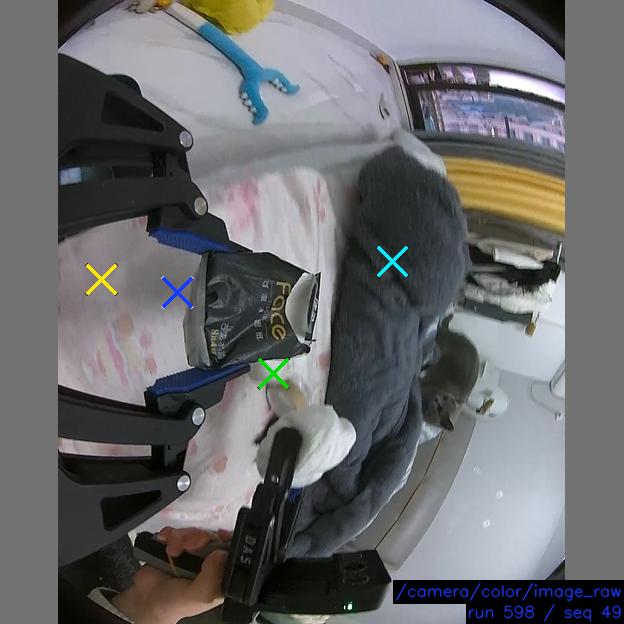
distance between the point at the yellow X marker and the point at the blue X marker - 6.1 centimeters
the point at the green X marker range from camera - 20.8 centimeters
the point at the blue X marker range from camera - 16.0 centimeters
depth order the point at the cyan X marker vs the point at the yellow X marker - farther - the point at the cyan X marker
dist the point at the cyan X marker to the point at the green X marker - 17.9 centimeters
